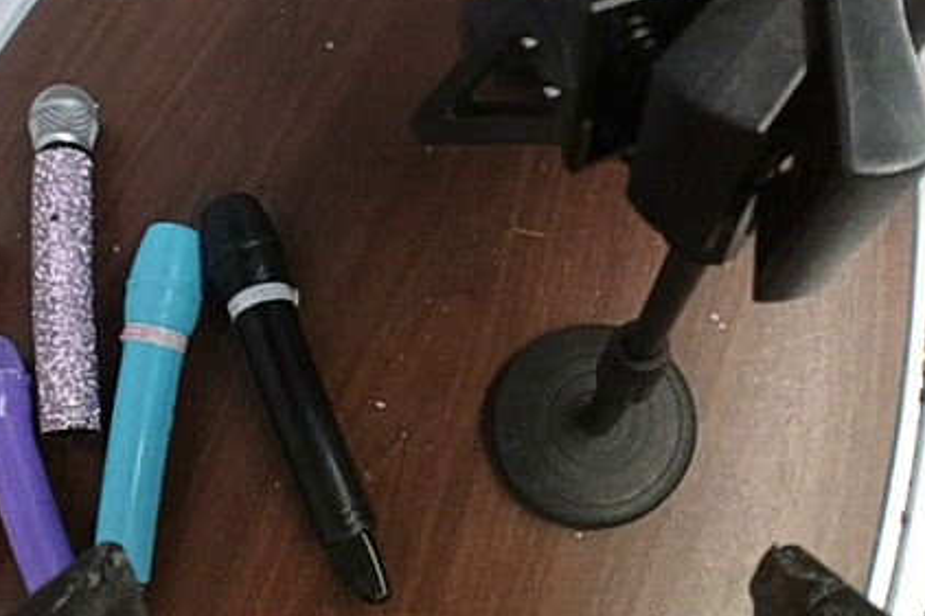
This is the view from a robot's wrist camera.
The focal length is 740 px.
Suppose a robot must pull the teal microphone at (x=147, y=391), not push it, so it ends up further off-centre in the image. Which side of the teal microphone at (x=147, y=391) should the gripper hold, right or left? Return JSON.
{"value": "left"}

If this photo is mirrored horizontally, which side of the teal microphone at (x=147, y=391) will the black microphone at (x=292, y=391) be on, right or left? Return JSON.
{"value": "left"}

